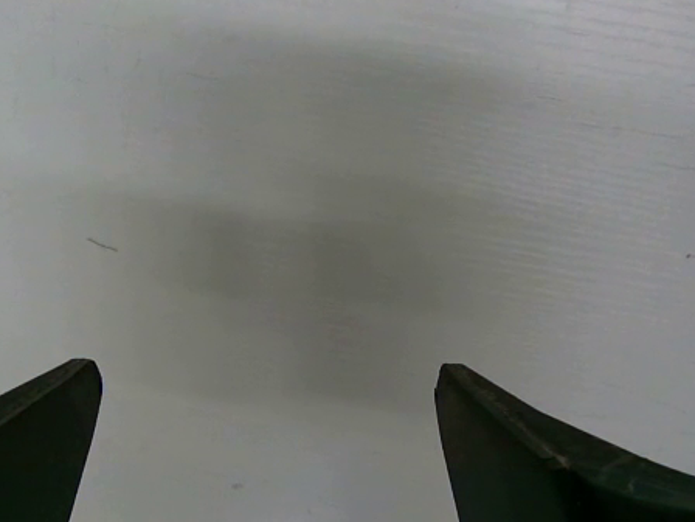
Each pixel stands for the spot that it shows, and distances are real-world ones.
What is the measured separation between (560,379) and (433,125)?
0.371ft

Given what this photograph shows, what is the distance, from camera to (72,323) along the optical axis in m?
0.26

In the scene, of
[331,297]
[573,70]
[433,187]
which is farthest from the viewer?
[331,297]

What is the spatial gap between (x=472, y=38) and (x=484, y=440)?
5.29 inches

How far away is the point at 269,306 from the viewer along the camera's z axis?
0.813 feet

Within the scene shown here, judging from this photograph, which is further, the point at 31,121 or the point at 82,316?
the point at 82,316

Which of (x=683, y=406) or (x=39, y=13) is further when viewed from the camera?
(x=683, y=406)

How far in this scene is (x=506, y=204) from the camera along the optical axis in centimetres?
22.0

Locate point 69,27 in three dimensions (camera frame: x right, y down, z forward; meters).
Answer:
(-0.098, -0.082, 0.210)

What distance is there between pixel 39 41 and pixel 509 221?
179 mm

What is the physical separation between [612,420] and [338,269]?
12.6cm

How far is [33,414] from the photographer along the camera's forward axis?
0.355 feet

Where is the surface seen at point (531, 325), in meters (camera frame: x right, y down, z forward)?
(0.069, 0.025, 0.238)

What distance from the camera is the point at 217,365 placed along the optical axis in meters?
0.26

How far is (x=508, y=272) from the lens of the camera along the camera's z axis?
0.755 ft

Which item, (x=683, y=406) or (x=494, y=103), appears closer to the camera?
(x=494, y=103)

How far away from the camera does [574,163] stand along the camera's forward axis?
0.695 ft

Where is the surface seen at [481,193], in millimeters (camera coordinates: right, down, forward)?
(46, -23, 219)

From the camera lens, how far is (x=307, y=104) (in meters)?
0.21

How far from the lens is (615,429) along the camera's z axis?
25.3 cm

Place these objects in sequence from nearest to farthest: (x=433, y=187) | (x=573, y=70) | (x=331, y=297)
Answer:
1. (x=573, y=70)
2. (x=433, y=187)
3. (x=331, y=297)

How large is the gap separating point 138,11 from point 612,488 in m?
0.20

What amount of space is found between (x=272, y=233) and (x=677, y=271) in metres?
0.14
